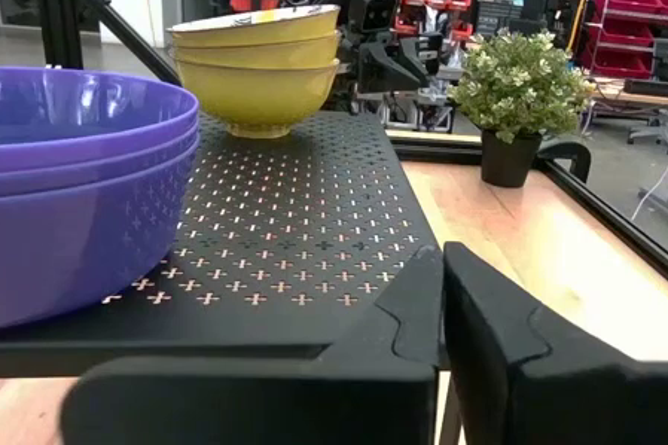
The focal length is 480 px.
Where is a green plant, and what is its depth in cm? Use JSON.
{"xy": [521, 94], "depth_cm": 59.8}
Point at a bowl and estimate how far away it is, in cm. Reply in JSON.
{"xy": [21, 258], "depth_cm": 12.4}
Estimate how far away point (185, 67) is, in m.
0.312
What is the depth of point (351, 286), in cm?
18.0
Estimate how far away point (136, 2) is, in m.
4.872
